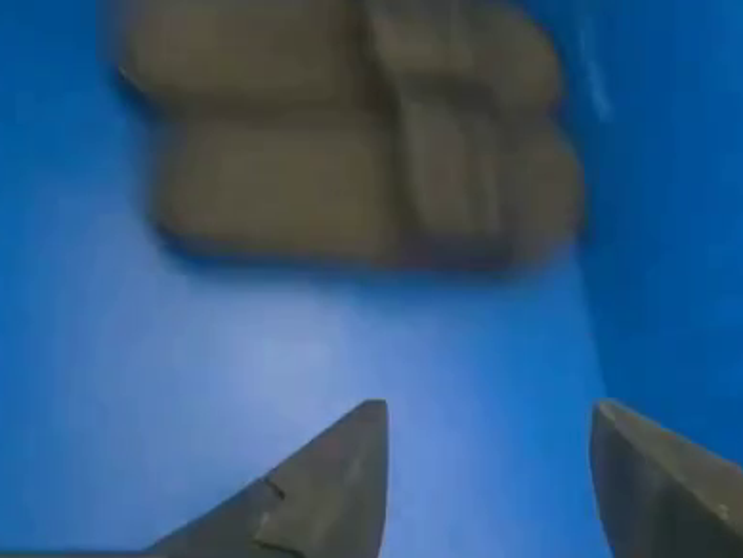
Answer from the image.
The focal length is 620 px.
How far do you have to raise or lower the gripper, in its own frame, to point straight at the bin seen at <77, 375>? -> It's 77 millimetres down.
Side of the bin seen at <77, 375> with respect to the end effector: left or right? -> I'd say left.
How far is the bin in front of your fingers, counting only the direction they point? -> Roughly 204 millimetres ahead of the tips.
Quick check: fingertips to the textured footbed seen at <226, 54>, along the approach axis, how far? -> I'd say 293 millimetres.
